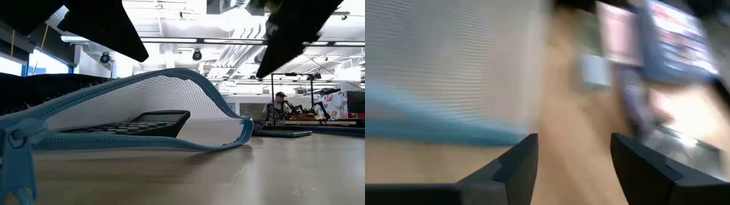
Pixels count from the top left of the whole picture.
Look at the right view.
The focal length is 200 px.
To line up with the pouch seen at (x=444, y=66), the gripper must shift left.
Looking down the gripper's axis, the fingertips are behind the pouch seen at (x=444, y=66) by 11 cm.
